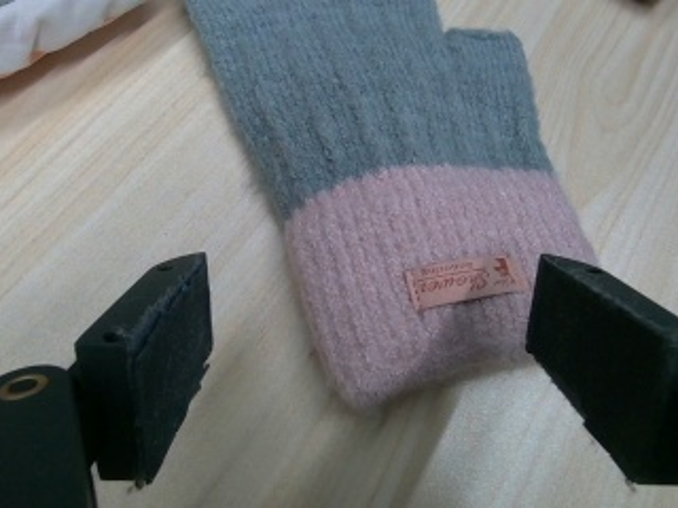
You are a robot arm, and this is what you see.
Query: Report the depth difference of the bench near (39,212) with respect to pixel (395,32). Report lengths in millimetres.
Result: -29 mm
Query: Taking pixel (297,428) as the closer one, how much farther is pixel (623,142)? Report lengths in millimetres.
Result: 52 mm
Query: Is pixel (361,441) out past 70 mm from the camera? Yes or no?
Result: Yes
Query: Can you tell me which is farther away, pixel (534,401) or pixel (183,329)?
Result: Pixel (534,401)
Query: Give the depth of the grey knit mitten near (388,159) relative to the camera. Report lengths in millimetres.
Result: 128 mm
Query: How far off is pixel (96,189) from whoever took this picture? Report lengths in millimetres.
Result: 127 mm
